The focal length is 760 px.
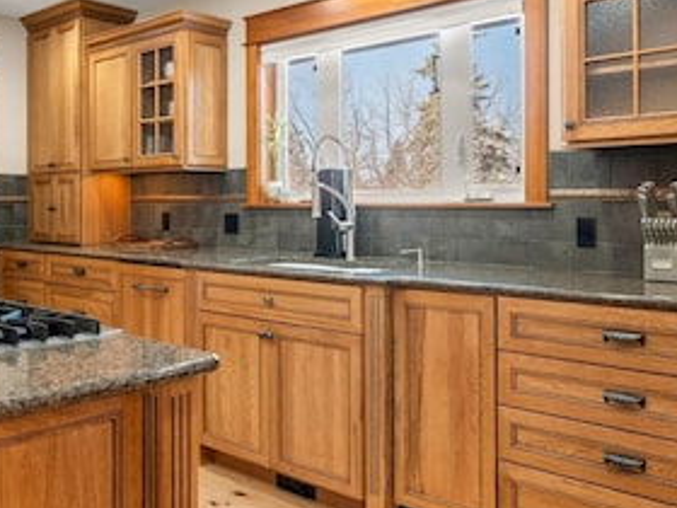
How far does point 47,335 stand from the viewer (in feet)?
4.38

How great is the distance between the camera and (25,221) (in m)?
4.79

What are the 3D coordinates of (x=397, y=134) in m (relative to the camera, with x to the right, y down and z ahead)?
(0.26, -0.56, 3.53)

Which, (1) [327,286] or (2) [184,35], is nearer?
(1) [327,286]

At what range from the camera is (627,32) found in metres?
2.51

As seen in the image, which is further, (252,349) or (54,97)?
(54,97)

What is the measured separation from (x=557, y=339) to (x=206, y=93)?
2.39 meters

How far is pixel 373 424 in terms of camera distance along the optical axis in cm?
274

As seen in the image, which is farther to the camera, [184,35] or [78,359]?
[184,35]

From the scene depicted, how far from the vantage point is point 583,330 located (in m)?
2.29

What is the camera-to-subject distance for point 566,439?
2.35m

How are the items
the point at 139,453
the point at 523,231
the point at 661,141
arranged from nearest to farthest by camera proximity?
the point at 139,453 → the point at 661,141 → the point at 523,231

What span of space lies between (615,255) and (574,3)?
2.93 ft

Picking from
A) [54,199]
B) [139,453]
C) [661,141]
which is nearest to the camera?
[139,453]

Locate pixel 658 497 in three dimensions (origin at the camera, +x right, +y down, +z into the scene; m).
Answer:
(0.84, 0.64, 2.20)

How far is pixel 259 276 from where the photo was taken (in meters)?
3.04

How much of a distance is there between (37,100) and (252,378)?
266 cm

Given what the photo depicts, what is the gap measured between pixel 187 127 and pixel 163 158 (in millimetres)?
234

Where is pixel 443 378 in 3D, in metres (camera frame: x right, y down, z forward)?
(0.33, 0.40, 2.59)

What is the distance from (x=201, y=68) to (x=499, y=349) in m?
2.32

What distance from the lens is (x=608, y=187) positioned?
9.30 ft

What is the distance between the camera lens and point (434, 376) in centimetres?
261

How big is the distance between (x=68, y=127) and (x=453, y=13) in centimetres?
243
